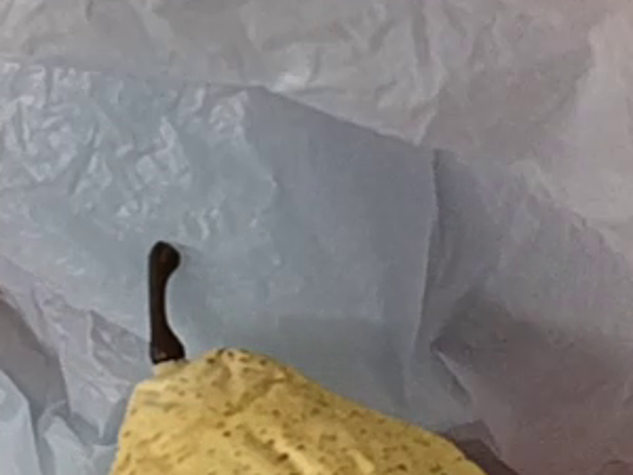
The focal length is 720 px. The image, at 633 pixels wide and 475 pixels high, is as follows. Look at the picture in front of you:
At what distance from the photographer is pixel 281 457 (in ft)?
0.26

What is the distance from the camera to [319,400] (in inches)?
3.56

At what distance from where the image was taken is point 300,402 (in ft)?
0.29

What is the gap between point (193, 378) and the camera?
0.09 meters

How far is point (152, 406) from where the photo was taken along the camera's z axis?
3.65 inches

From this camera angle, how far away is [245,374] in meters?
0.09
